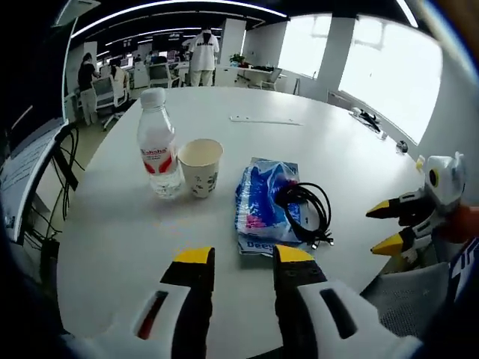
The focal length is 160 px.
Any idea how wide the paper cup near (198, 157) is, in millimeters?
56mm
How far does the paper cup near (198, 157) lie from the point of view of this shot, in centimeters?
25.5cm
